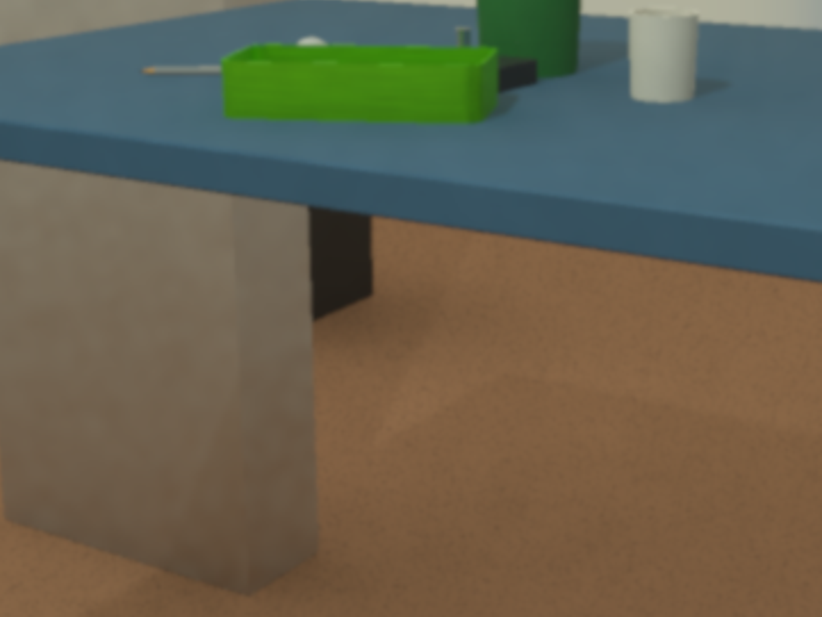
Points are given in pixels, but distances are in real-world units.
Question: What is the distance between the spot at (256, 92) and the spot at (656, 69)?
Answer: about 11.4 inches

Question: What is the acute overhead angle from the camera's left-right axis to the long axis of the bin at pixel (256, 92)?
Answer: about 11°

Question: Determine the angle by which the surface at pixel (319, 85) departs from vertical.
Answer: about 0°

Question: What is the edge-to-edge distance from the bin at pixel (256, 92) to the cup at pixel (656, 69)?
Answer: about 4.0 inches

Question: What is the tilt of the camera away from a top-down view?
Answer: about 72°

